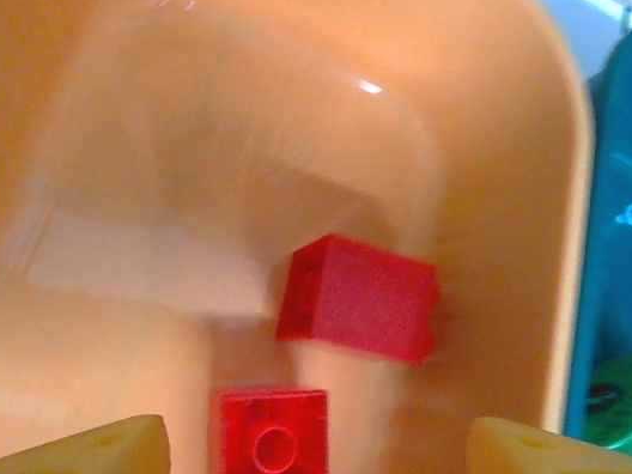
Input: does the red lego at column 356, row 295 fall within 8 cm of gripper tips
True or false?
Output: true
